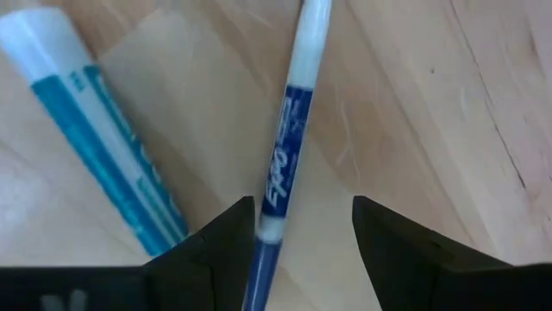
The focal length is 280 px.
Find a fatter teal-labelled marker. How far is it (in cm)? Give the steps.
Position in the image: (95, 138)
Opposite edges: (71, 143), (119, 109)
Span in pixels = sqrt((119 - 71)^2 + (143 - 109)^2) = 59 px
Actual span: about 1.7 cm
Depth = focal length * actual span / span in pixels = 280 * 1.7 / 59 = 8.1 cm
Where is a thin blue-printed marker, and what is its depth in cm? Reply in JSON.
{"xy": [289, 164], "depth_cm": 10.2}
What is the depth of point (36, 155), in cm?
9.9
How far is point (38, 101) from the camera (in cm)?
9.3
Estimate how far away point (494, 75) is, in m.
0.105
